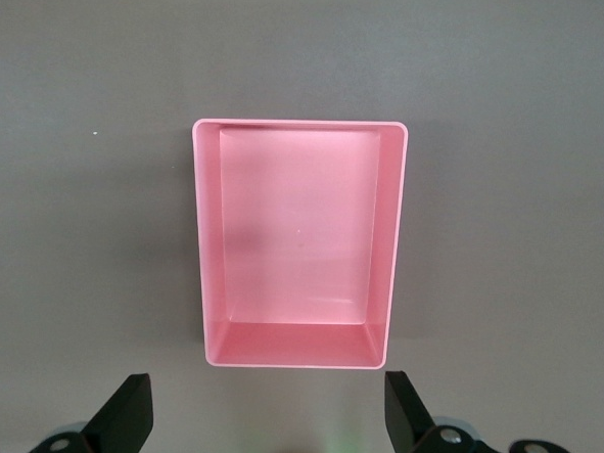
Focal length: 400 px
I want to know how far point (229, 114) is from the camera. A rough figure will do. The depth is 53 centimeters.
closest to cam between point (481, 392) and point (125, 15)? I'd say point (125, 15).
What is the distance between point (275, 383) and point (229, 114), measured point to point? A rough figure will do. Estimated: 43 centimeters.
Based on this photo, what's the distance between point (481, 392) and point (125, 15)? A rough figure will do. It comes to 77 centimeters.
